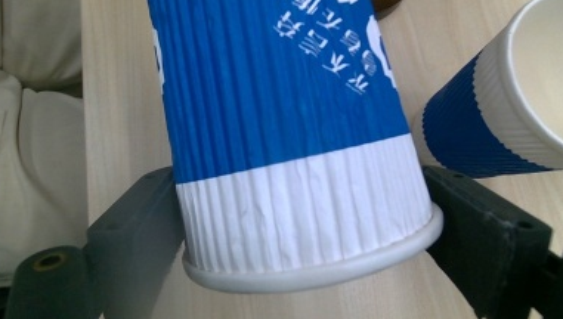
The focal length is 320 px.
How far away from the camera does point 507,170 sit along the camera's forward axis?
0.16m

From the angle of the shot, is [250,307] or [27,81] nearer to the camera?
[250,307]

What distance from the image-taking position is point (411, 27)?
0.788ft

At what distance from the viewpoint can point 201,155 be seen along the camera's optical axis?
0.06 metres

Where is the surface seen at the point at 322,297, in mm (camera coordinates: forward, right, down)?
(185, 24, 80)

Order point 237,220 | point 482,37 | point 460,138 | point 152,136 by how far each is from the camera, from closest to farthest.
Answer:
point 237,220, point 460,138, point 152,136, point 482,37

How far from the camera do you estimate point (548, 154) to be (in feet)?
0.43

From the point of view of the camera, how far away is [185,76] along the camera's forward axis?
0.207 feet

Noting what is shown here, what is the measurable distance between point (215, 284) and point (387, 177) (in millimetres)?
40

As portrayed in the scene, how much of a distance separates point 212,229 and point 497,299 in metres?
0.06

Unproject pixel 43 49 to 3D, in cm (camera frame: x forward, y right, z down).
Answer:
(32.4, -24.7, -11.4)

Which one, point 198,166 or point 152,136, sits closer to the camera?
point 198,166

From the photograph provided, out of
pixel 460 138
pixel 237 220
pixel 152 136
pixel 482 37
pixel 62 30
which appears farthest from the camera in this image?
pixel 62 30

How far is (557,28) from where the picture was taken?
0.15 m

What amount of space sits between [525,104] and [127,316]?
0.488 ft

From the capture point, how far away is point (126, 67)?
0.20 meters

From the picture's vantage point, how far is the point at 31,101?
29.4 centimetres

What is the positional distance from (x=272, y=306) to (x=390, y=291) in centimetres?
7.1

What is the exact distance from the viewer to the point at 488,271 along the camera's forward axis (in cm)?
6.7

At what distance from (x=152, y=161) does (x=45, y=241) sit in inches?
5.80

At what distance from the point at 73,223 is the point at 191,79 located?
260 mm

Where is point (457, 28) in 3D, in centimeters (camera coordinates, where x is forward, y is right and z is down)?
(24.5, 13.1, -9.8)

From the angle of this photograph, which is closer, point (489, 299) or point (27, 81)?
point (489, 299)
